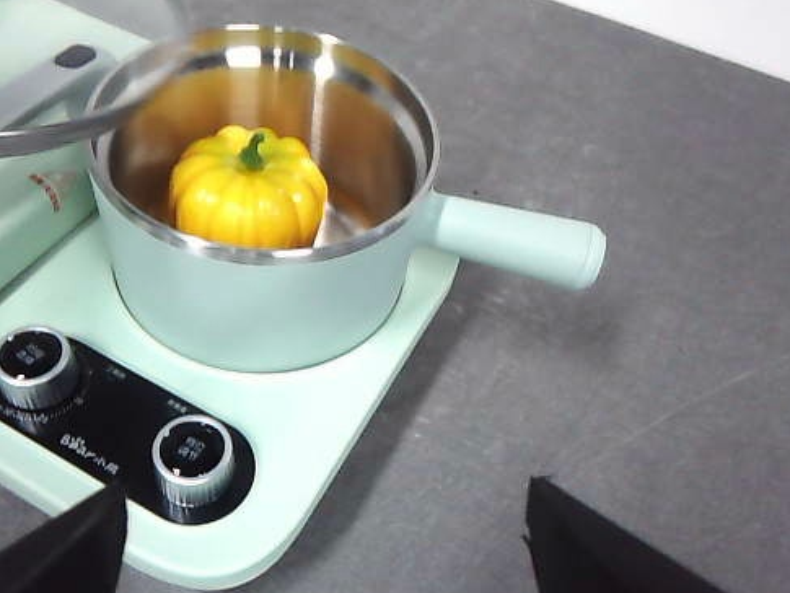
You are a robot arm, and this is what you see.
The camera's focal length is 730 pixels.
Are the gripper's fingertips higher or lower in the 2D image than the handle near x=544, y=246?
lower
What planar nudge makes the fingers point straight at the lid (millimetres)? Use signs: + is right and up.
[-152, +79]
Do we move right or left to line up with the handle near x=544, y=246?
right
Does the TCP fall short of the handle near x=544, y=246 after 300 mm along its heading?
no
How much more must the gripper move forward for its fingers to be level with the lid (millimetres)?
381
